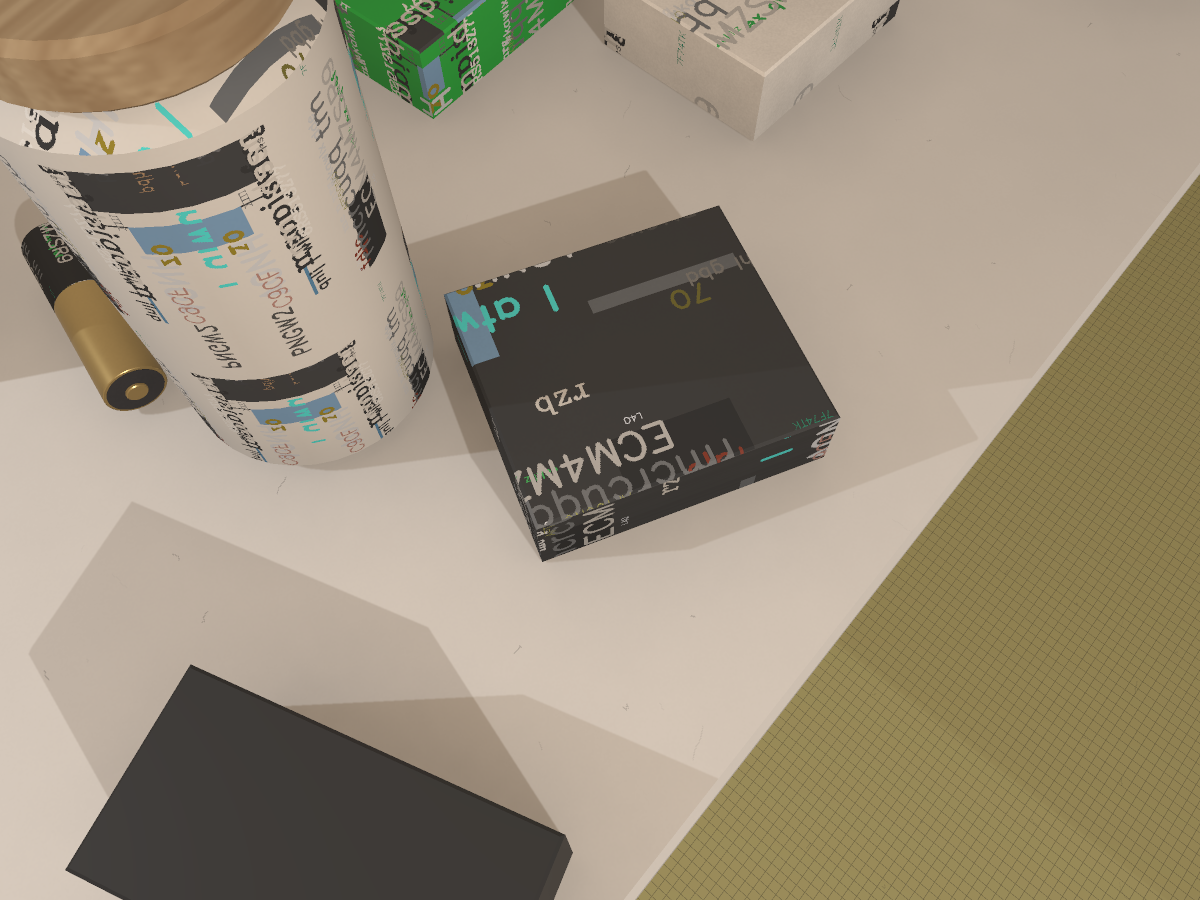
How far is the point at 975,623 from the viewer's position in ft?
3.15

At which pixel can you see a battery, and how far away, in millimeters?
[93,324], 289 millimeters

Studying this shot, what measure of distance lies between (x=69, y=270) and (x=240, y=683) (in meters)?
0.14

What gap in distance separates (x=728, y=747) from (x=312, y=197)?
0.536 feet

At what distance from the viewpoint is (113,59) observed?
0.16 metres

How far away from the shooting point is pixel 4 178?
33.8 centimetres

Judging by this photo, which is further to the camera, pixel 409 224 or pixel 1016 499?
pixel 1016 499

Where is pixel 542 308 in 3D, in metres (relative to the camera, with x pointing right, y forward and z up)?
(-0.016, 0.282, 0.040)

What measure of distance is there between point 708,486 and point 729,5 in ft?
0.55

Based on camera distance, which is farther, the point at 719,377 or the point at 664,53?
the point at 664,53

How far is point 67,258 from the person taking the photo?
300 millimetres

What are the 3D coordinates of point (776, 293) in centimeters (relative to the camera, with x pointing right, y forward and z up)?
(5.5, 31.4, 4.9)

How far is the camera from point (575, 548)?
0.27 metres

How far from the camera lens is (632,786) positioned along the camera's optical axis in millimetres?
248

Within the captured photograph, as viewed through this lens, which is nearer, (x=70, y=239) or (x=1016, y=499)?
(x=70, y=239)

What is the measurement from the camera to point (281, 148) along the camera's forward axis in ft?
0.61

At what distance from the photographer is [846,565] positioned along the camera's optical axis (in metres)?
0.27

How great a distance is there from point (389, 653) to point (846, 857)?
726mm
